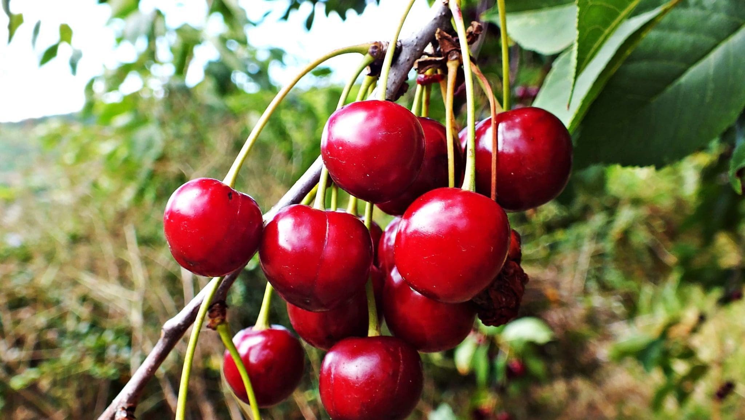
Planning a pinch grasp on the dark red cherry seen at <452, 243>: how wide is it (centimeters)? 1.9 centimetres
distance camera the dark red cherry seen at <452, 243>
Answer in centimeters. 9.9 centimetres
